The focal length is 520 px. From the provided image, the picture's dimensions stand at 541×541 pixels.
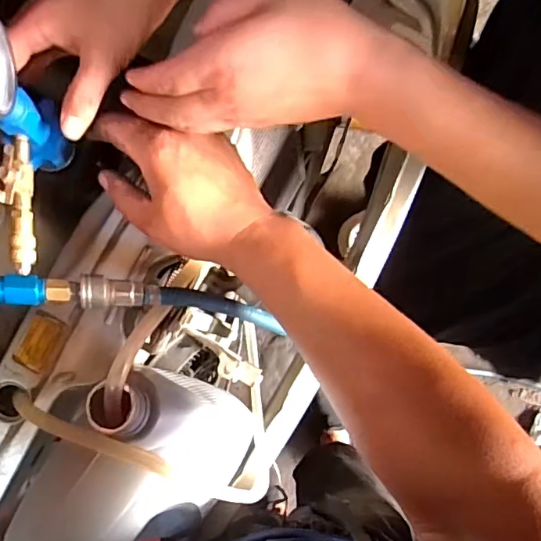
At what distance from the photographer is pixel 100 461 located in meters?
0.393

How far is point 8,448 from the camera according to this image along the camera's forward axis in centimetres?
44.3

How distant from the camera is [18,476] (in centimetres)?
44.2

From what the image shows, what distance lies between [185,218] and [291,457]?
113.8cm

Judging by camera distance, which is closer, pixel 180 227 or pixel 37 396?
pixel 180 227

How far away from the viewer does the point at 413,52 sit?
1.059 feet

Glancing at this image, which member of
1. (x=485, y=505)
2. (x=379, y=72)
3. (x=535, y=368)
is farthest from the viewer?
(x=535, y=368)

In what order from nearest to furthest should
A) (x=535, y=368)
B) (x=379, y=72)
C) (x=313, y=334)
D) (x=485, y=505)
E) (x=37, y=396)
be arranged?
(x=485, y=505) < (x=379, y=72) < (x=313, y=334) < (x=37, y=396) < (x=535, y=368)

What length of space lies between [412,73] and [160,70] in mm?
154

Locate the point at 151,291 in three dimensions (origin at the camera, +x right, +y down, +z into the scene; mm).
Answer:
(-94, 19, 412)

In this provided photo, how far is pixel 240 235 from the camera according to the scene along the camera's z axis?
381mm

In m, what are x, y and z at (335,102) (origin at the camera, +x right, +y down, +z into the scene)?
(0.040, -0.098, 0.348)

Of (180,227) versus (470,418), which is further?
(180,227)

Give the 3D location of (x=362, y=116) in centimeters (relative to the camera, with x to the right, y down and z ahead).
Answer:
(5.7, -9.1, 35.0)

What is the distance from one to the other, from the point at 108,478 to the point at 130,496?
2.5 centimetres

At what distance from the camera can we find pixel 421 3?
59.3 cm

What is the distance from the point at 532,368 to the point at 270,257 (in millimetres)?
731

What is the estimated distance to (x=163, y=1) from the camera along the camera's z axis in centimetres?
40.2

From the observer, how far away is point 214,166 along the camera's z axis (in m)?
0.401

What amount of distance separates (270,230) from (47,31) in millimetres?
197

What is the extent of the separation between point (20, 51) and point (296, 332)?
26.8 centimetres

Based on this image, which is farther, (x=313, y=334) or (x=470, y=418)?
(x=313, y=334)

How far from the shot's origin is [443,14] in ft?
2.027
